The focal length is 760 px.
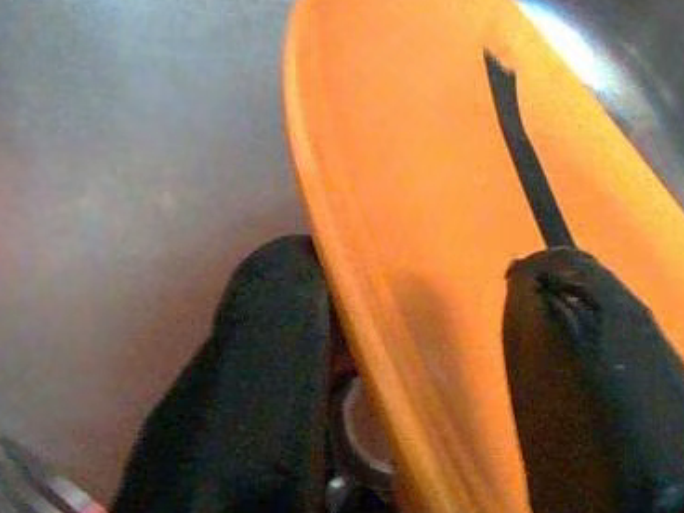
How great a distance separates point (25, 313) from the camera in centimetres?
19.0

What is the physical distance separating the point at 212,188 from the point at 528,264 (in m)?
0.158

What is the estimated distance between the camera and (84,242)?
0.680ft

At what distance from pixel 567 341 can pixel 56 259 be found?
0.158 m

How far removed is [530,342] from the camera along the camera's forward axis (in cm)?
8.5

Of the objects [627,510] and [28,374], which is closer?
[627,510]

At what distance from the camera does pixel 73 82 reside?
226mm

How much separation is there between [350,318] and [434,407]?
0.053 feet

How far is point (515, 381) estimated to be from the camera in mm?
90

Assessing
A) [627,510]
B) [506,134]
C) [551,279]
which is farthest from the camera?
[506,134]

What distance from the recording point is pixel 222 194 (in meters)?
0.234

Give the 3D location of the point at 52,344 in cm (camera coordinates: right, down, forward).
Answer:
(-7.1, 2.2, 18.9)

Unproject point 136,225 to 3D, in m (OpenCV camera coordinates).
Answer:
(-0.058, -0.009, 0.217)

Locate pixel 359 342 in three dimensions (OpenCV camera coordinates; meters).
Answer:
(0.002, 0.010, 0.091)

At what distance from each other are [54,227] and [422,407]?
0.144m

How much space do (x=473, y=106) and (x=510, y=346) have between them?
10.7cm

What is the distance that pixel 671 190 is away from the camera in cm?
31.0

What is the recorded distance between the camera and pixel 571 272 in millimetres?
87

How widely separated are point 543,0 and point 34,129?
0.206 m

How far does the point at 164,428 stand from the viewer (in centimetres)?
6.8

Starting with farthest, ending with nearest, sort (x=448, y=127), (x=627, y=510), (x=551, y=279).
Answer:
(x=448, y=127), (x=551, y=279), (x=627, y=510)

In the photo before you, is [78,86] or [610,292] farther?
[78,86]

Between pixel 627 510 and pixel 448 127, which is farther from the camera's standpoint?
pixel 448 127
